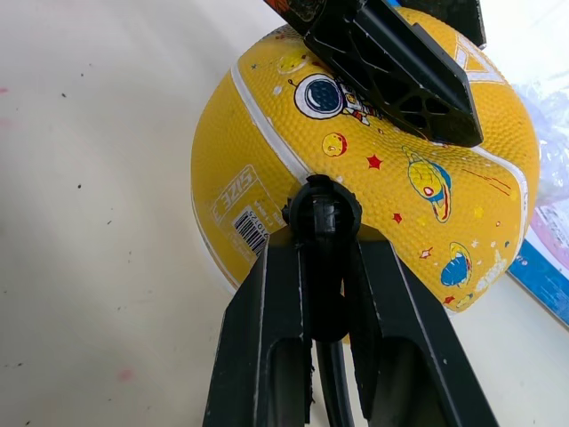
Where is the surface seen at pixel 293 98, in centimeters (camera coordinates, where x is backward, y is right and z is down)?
(-11.6, 0.3, -3.7)

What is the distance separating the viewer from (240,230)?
122mm

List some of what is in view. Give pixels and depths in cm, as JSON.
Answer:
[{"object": "black rounded fitting", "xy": [322, 213], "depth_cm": 8.5}]

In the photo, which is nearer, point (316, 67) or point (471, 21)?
point (316, 67)

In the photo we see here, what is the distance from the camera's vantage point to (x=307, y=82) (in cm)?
11.8

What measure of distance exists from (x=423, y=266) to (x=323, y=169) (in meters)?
0.04

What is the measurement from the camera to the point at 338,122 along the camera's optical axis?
114mm

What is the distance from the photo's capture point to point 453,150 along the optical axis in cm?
12.4

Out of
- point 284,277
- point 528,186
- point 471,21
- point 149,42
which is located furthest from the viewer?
point 149,42

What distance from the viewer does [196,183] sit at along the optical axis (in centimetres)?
13.5

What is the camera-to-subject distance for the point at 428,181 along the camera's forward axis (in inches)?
4.53

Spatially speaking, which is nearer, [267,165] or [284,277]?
[284,277]

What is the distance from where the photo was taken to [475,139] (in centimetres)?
12.1

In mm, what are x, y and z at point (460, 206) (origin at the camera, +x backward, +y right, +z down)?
(-116, 58, -1)

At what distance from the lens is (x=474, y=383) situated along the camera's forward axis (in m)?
0.06

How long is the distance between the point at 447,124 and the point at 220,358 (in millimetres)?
103

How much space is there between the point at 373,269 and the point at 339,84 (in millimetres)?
72

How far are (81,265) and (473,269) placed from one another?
0.582 ft
